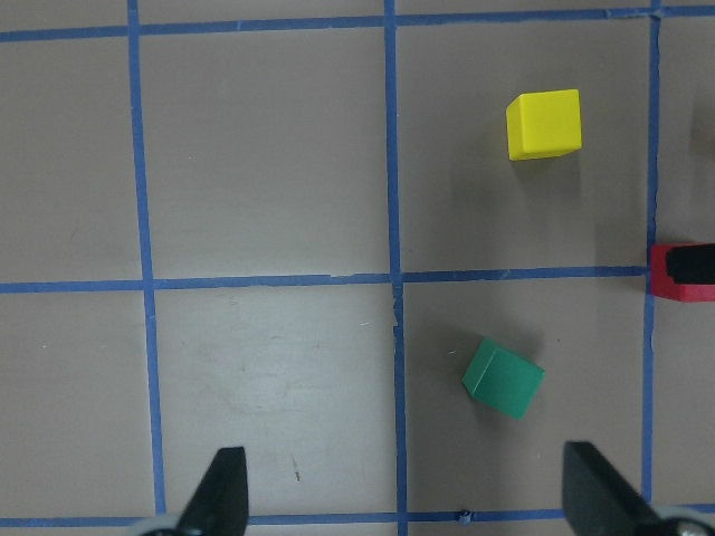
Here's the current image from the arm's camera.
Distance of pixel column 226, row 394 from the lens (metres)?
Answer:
0.508m
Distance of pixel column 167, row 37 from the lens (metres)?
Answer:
0.484m
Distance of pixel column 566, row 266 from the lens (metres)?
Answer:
0.493m
